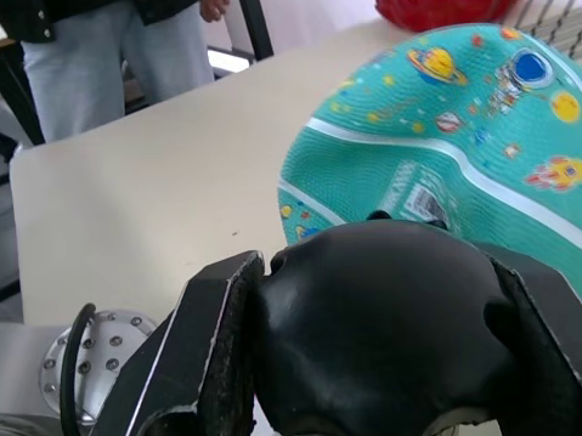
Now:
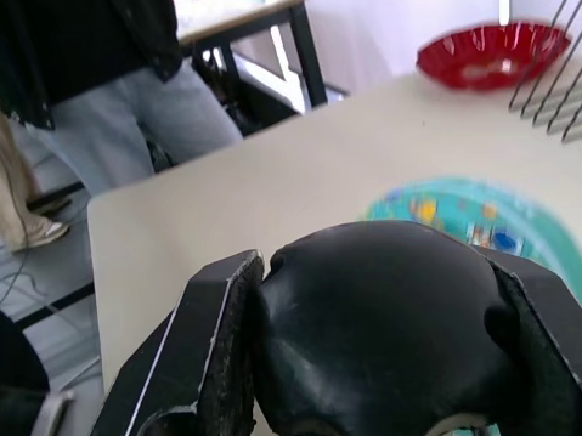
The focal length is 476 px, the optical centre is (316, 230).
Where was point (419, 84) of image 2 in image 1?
[378, 30]
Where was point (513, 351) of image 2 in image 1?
on the gripper
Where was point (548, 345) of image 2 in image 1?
on the gripper
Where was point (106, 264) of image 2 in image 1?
[30, 221]
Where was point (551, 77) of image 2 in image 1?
[515, 15]
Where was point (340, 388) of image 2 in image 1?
on the gripper
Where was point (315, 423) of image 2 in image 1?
on the gripper
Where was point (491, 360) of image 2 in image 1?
on the gripper
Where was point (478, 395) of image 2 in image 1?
on the gripper
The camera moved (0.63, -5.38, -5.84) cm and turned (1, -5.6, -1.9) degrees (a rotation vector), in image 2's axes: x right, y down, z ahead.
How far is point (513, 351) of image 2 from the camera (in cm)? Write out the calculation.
Same point in image 1: it moves with the camera, so can't triangulate
Depth by eye ≈ 7.1 cm
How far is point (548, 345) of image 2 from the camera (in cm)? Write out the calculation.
Same point in image 1: it moves with the camera, so can't triangulate
Depth by eye ≈ 6.4 cm
